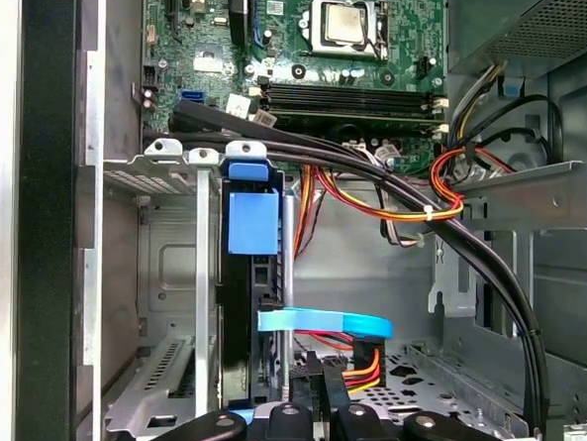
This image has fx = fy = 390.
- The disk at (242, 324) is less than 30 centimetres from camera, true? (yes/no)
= yes
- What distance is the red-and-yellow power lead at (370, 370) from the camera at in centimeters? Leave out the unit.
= 17.5
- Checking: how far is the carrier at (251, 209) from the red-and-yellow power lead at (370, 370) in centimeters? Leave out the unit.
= 9.0
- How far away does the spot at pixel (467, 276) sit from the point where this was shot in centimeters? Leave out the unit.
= 28.5
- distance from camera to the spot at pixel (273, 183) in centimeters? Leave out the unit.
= 18.0
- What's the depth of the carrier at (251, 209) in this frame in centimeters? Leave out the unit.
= 16.8
